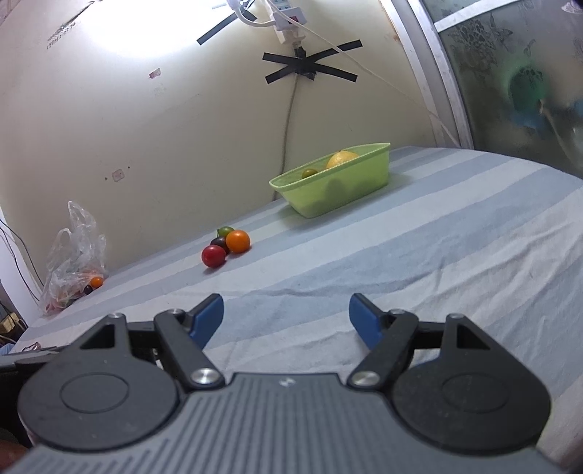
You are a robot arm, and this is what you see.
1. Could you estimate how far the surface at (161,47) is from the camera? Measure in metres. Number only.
0.474
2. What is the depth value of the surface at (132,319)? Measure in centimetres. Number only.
29.1
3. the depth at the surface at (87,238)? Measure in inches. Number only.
23.0
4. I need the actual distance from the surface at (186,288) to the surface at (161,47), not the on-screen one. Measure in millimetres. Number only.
557
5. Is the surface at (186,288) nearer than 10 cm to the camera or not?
No
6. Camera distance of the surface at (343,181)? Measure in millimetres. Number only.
341
